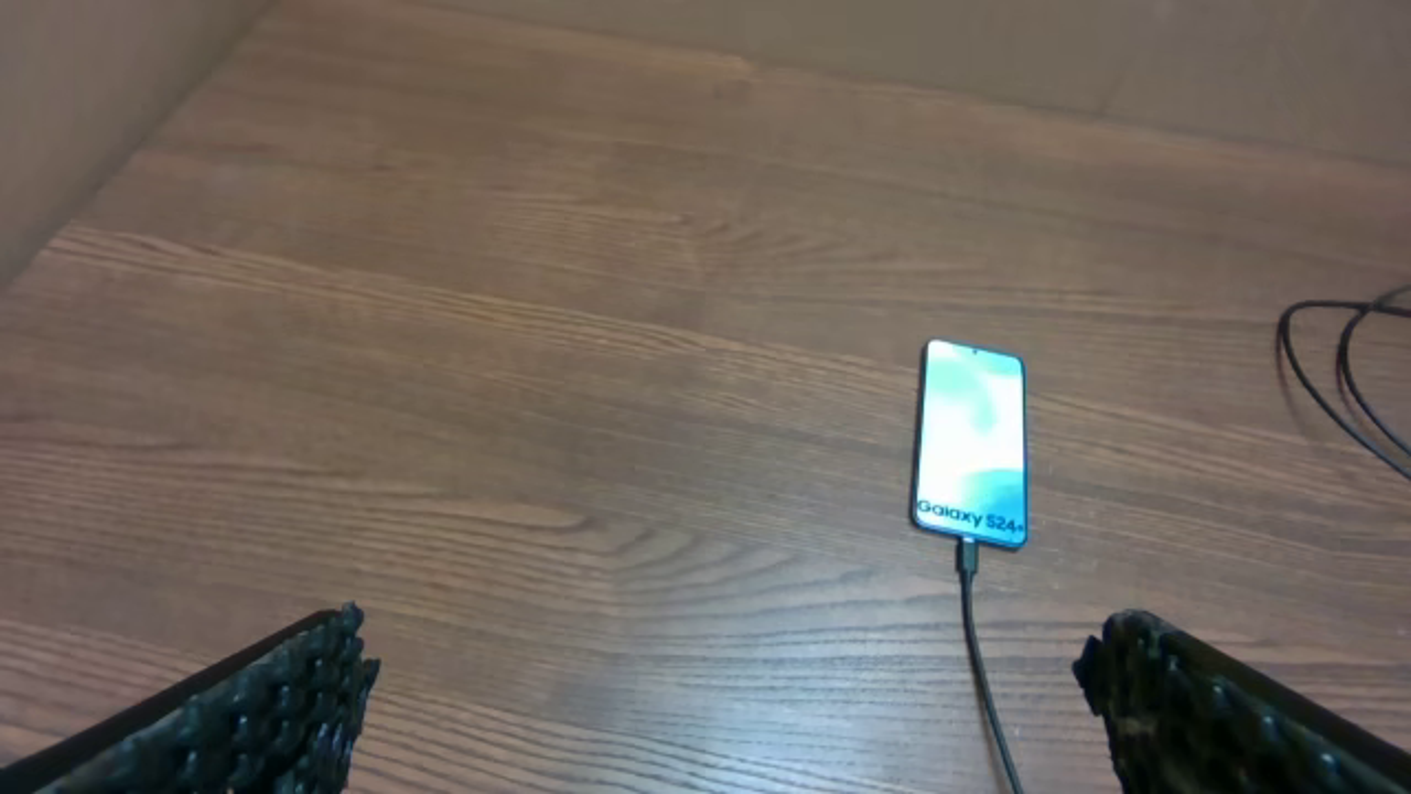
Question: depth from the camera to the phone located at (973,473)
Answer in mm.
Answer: 485

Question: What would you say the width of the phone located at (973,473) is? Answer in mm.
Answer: 76

